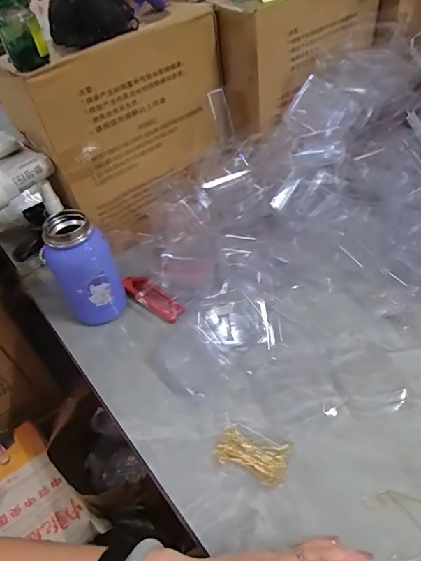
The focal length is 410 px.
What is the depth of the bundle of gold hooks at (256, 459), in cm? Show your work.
Opposite edges: (216, 441), (287, 468)
True size ≈ 7.5 cm
Size in pixels = sqrt((287 - 216)^2 + (468 - 441)^2) = 76 px
Depth = focal length * true size / size in pixels = 410 * 7.5 / 76 = 40.5 cm
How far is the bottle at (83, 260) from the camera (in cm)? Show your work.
Opposite edges: (54, 214), (114, 319)
True size ≈ 15.4 cm
Size in pixels = sqrt((114 - 54)^2 + (319 - 214)^2) = 121 px
Depth = focal length * true size / size in pixels = 410 * 15.4 / 121 = 52.2 cm
